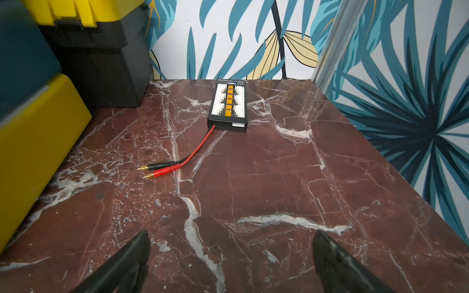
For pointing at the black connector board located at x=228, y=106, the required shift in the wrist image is up.
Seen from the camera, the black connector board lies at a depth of 30 centimeters.
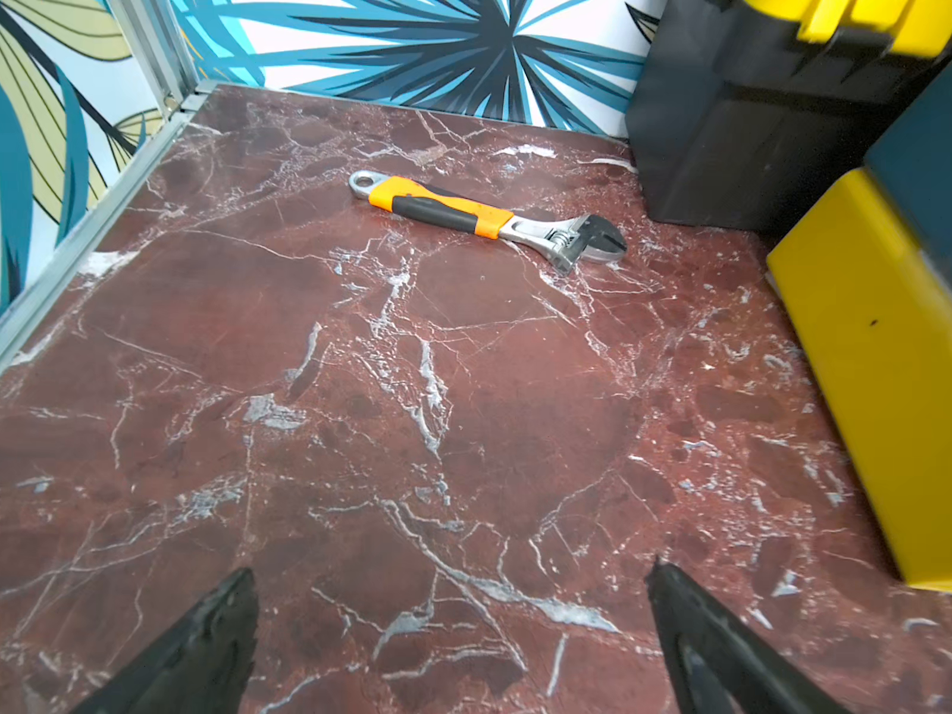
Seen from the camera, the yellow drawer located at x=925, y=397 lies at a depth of 19 centimeters.
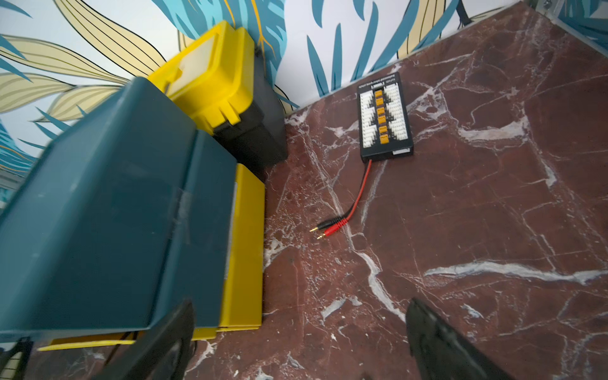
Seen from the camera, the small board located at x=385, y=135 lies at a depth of 30 centimeters.
